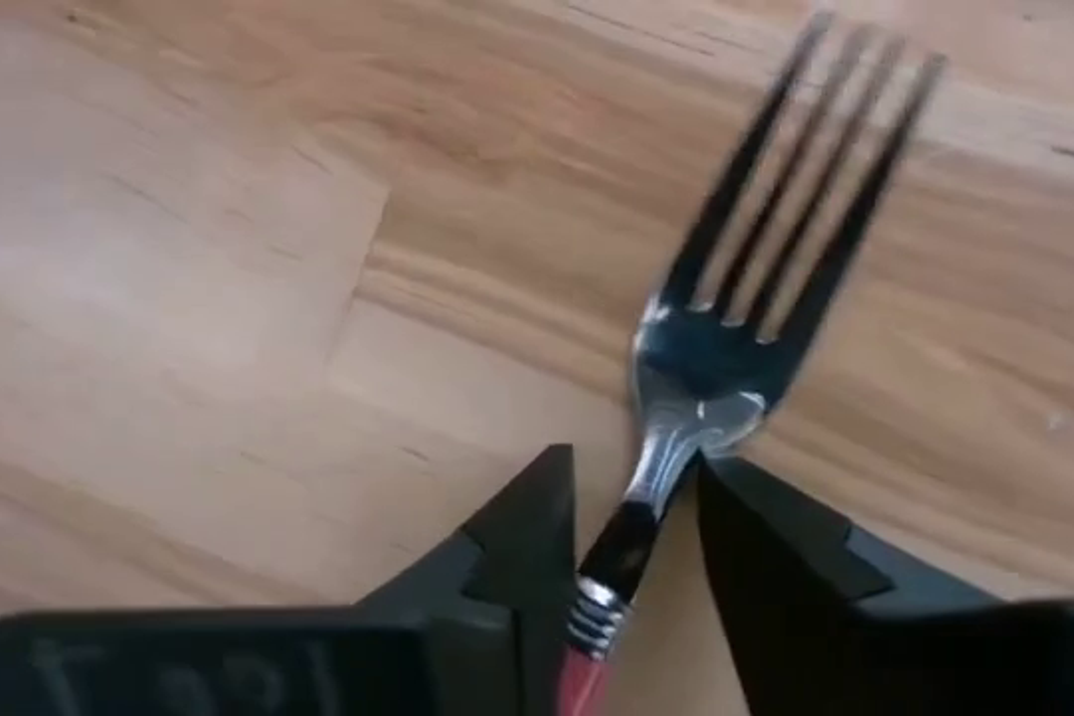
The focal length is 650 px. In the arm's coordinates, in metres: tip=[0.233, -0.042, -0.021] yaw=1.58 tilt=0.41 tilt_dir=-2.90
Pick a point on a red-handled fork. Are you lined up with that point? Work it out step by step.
Red-handled fork: pixel (703, 341)
Going straight down, the gripper lands at: (645, 469)
Gap right in the image ≈ 0.009 m
Gap up in the image ≈ 0.022 m
Image right, in the arm's axes = (cos(yaw), sin(yaw)) = (cos(1.58), sin(1.58)) = (-0.009, 1.000)
Image up, in the arm's axes = (-sin(yaw), cos(yaw)) = (-1.000, -0.009)
Move = gap right × image right + gap up × image up = 0.009 × (-0.009, 1.000) + 0.022 × (-1.000, -0.009) = (-0.022, 0.009) m
Goal = tip + move = (0.233, -0.042) + (-0.022, 0.009) = (0.211, -0.033) m
Length of the move = √((-0.022)² + 0.009²) = 0.024 m
Lined up (within 0.02 m)? 0.024 ≥ 0.02, so no
